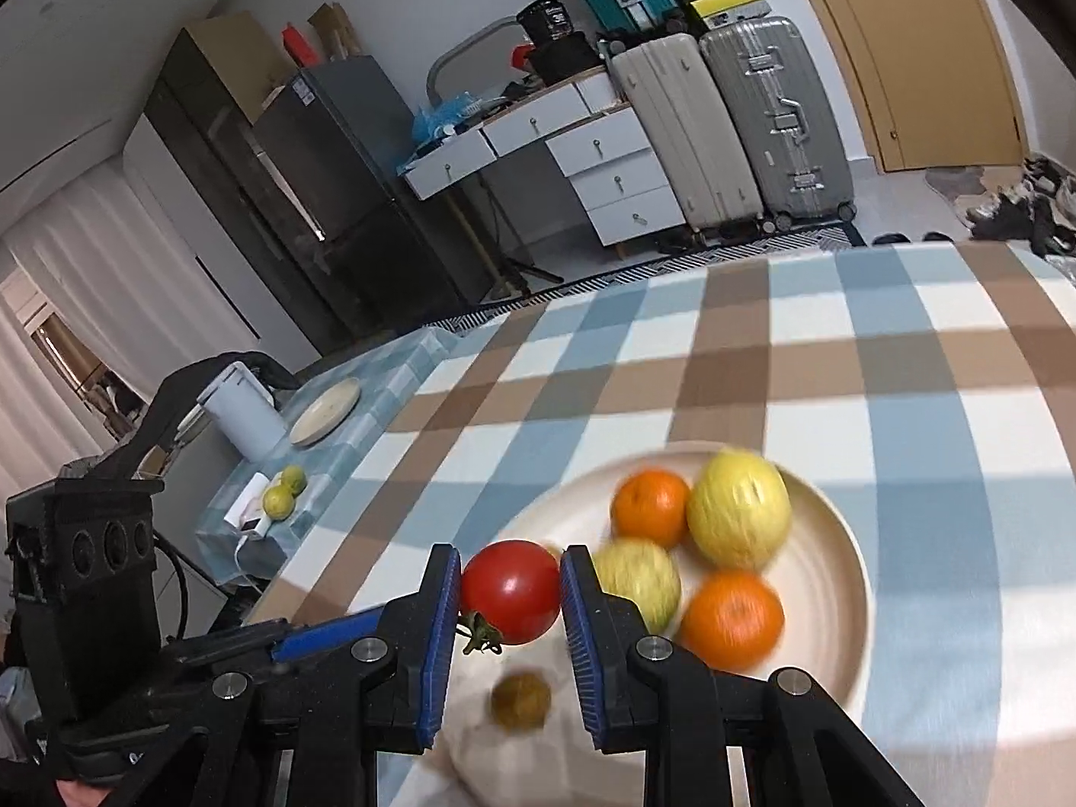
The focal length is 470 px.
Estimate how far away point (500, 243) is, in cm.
215.7
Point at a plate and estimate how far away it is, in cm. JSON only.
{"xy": [318, 420], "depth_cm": 91.6}
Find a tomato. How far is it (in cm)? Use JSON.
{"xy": [509, 585], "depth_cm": 11.8}
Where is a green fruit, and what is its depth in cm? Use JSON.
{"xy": [277, 503], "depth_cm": 70.3}
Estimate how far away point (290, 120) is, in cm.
158.1
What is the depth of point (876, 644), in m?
0.134
